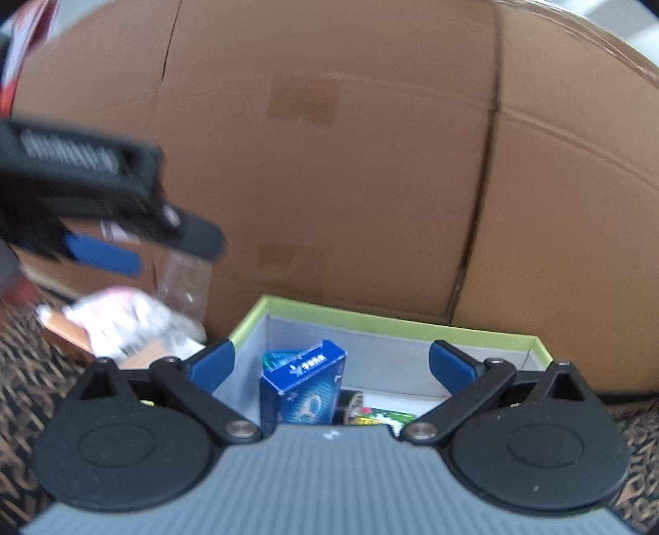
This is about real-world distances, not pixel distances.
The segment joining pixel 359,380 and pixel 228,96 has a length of 32.3 cm.
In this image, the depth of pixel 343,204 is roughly 28.0 cm.
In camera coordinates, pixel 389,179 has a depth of 26.5 cm.
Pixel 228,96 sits 26.0 cm from the camera.
